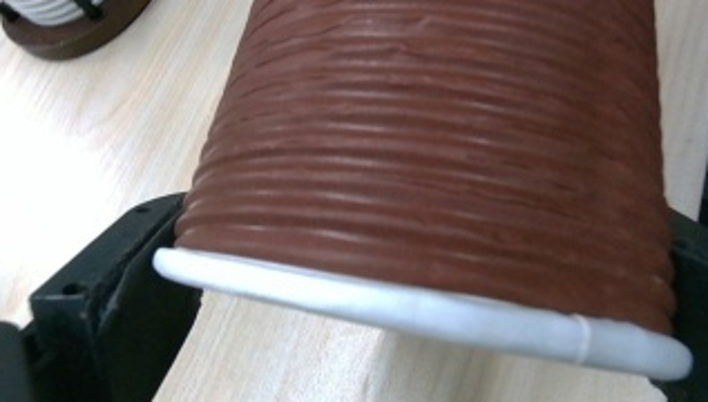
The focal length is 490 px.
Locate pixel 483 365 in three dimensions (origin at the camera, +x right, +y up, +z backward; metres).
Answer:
(0.040, -0.050, -0.151)

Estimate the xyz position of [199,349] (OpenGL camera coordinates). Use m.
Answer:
(-0.057, -0.055, -0.180)

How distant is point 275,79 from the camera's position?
60 mm

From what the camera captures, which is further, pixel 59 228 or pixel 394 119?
pixel 59 228

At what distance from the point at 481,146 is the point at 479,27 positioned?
0.01m

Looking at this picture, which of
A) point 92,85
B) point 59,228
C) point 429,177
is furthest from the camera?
point 92,85

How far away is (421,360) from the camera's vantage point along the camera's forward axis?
6.17 inches

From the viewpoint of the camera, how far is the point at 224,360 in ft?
0.58

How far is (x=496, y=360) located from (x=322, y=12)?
12.6 centimetres

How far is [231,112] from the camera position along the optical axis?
6.6 centimetres

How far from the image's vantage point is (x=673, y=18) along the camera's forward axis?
0.17 metres

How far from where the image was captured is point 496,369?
0.15 meters

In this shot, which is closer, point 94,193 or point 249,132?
point 249,132

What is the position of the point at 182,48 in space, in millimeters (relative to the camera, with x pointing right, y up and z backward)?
(-86, 77, -239)

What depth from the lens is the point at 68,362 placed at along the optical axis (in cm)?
6.3

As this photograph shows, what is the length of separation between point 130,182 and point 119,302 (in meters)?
0.17

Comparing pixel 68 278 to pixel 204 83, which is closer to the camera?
pixel 68 278

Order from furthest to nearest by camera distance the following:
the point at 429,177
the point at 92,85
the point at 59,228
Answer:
the point at 92,85 > the point at 59,228 > the point at 429,177

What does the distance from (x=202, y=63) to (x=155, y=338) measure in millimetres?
183

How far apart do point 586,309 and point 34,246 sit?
0.24 metres

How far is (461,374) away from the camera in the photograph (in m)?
0.15

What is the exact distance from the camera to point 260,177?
0.06m
